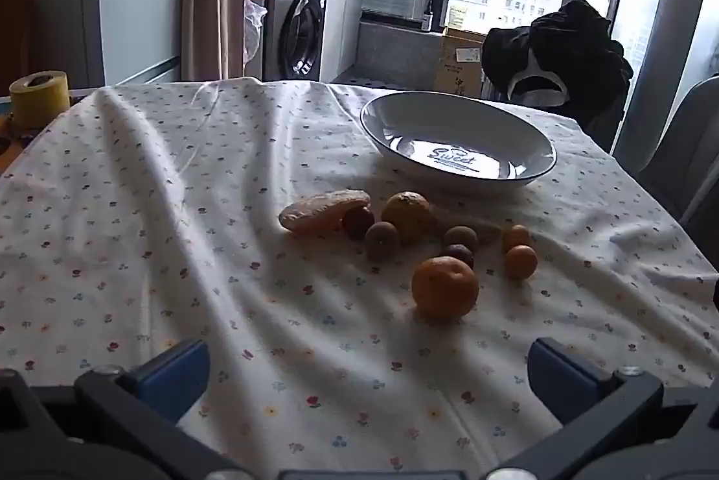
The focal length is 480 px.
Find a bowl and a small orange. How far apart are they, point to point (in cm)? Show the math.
Bowl: at (458, 143), depth ≈ 52.8 cm
Small orange: at (443, 281), depth ≈ 29.2 cm
Gap across the image ≈ 13.7 cm
Depth gap = 52.8 - 29.2 = 23.6 cm
Straight-line distance = sqrt(gap across the image^2 + depth gap^2) = sqrt(13.7^2 + 23.6^2) = 27.3 cm
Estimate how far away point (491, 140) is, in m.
0.529
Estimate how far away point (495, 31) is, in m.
1.302
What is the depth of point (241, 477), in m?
0.060
